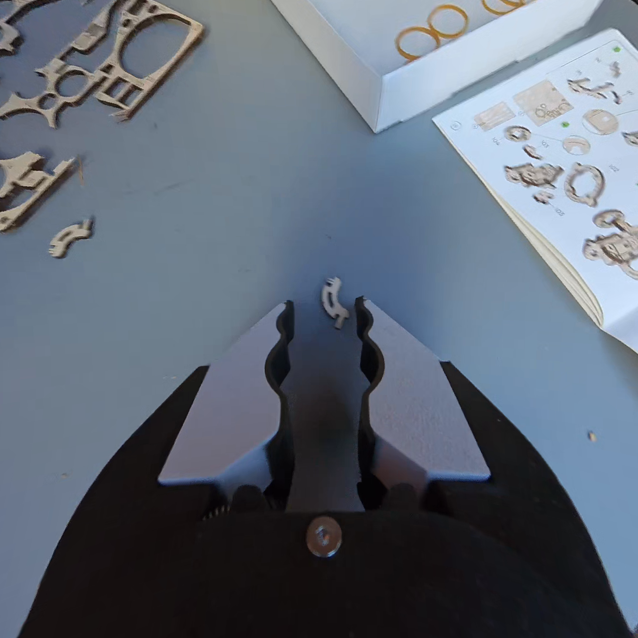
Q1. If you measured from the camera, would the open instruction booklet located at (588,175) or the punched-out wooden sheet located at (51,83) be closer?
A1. the open instruction booklet

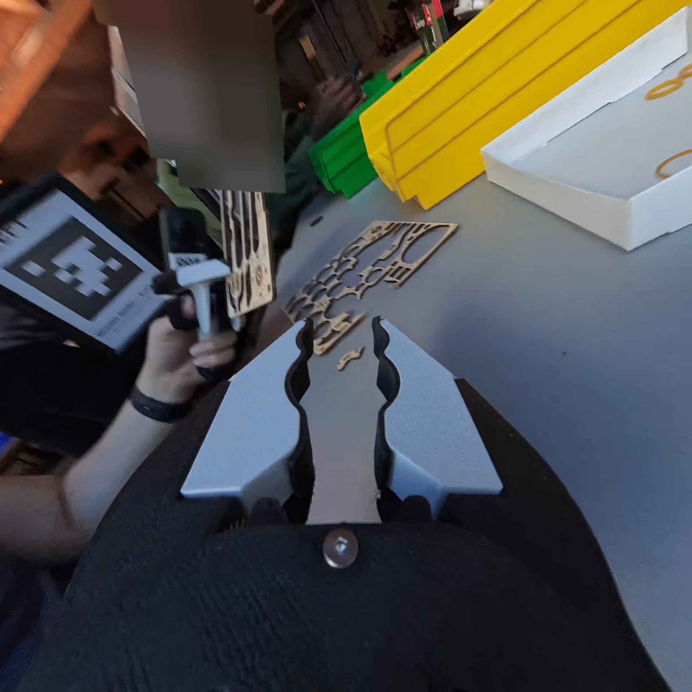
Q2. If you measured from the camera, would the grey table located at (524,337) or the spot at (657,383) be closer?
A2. the spot at (657,383)

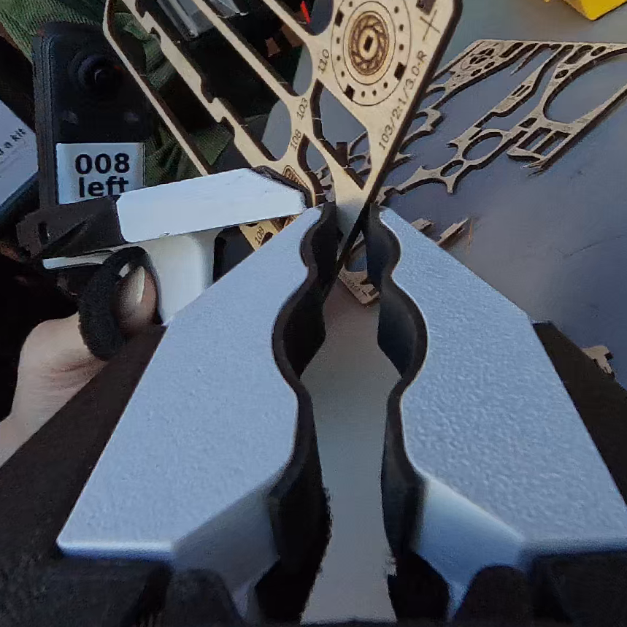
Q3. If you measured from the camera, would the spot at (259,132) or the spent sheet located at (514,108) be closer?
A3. the spent sheet located at (514,108)

